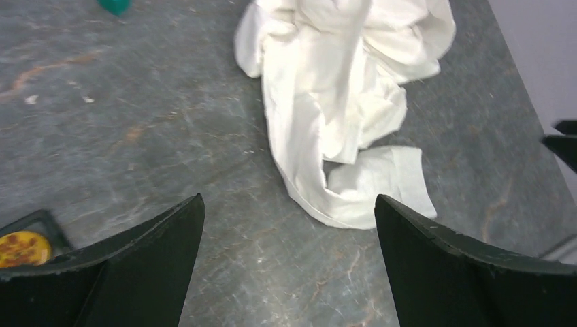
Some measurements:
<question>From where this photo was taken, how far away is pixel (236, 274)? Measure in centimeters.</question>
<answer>Around 32.6 centimeters.</answer>
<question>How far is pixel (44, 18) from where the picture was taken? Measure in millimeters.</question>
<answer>Around 314 millimeters.</answer>
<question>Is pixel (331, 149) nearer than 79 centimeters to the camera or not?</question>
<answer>Yes.</answer>
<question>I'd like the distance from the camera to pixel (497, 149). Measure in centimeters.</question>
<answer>Around 58.2 centimeters.</answer>
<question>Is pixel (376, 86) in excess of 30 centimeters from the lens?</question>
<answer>Yes.</answer>
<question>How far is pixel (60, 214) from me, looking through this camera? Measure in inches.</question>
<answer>Around 10.9 inches.</answer>
